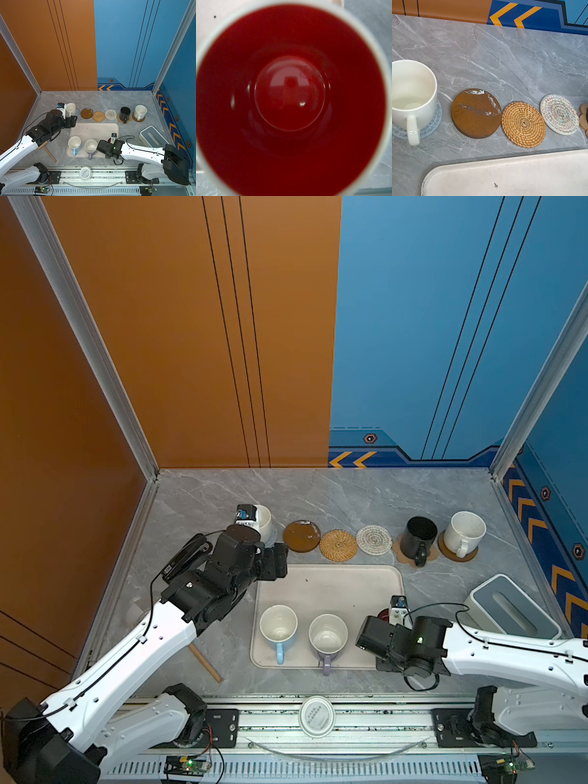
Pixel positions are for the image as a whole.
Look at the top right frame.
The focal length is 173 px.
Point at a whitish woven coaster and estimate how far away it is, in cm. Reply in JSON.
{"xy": [560, 114], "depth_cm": 42.6}
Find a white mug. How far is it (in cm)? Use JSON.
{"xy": [405, 92], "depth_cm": 30.5}
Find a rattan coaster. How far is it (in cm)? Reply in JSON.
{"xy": [523, 124], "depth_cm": 38.8}
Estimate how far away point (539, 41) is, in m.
0.548
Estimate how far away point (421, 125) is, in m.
0.275
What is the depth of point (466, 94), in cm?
37.9
